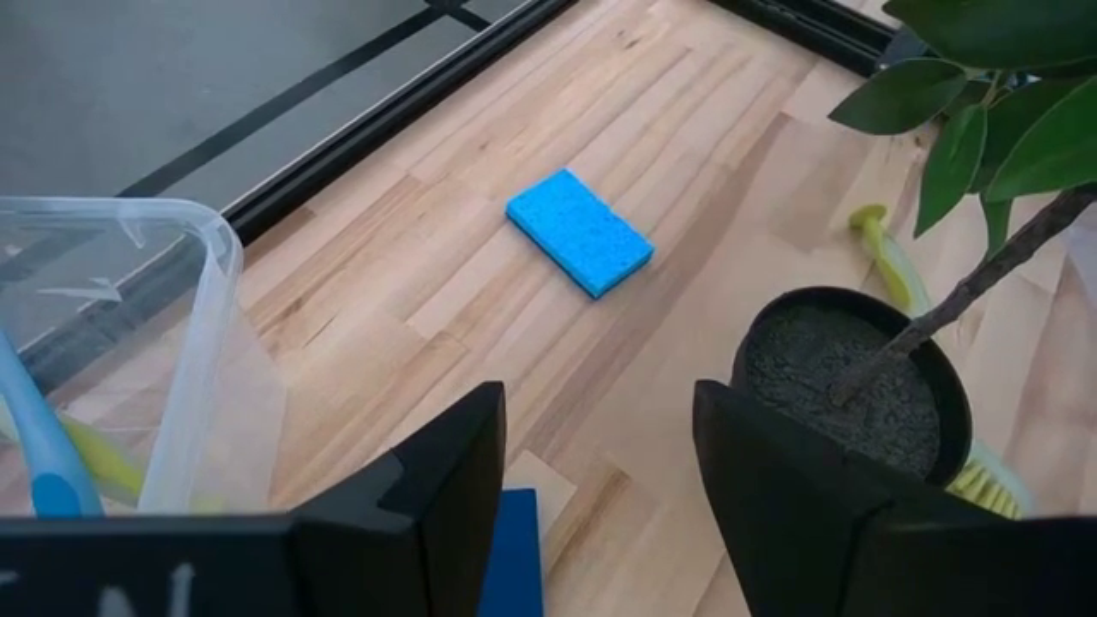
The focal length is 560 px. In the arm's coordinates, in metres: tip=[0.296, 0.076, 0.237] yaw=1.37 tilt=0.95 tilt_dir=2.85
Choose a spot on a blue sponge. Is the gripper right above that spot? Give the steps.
Blue sponge: at (561, 215)
Where the gripper would land: (519, 587)
Error right in the image ~ 0.021 m
Error up in the image ~ 0.257 m
Image right, in the arm's axes = (cos(yaw), sin(yaw)) = (cos(1.37), sin(1.37)) = (0.199, 0.980)
Image up, in the arm's axes = (-sin(yaw), cos(yaw)) = (-0.980, 0.199)
Move = error right * image right + error up * image up = 0.021 * (0.199, 0.980) + 0.257 * (-0.980, 0.199) = (-0.248, 0.072) m
Target = tip + move = (0.296, 0.076) + (-0.248, 0.072) = (0.048, 0.148) m
Distance to move = sqrt((-0.248)**2 + 0.072**2) = 0.258 m
Lined up (within 0.02 m)? 0.258 >= 0.02, so no
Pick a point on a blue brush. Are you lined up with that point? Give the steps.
Blue brush: at (62, 489)
Where the gripper would land: (519, 587)
Error right in the image ~ -0.206 m
Error up in the image ~ 0.024 m
Image right, in the arm's axes = (cos(yaw), sin(yaw)) = (cos(1.37), sin(1.37)) = (0.199, 0.980)
Image up, in the arm's axes = (-sin(yaw), cos(yaw)) = (-0.980, 0.199)
Move = error right * image right + error up * image up = -0.206 * (0.199, 0.980) + 0.024 * (-0.980, 0.199) = (-0.065, -0.197) m
Target = tip + move = (0.296, 0.076) + (-0.065, -0.197) = (0.231, -0.121) m
Distance to move = sqrt((-0.065)**2 + (-0.197)**2) = 0.207 m
Lined up (within 0.02 m)? 0.207 >= 0.02, so no
